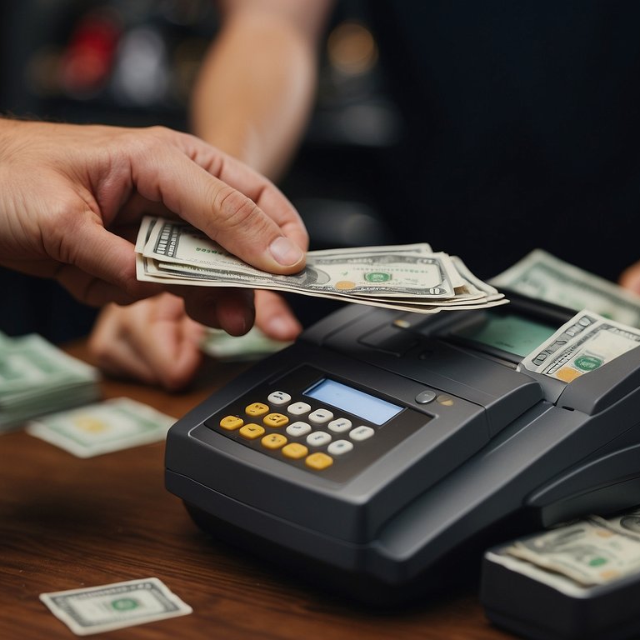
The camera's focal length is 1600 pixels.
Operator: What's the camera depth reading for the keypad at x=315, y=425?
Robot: 65.0 centimetres.
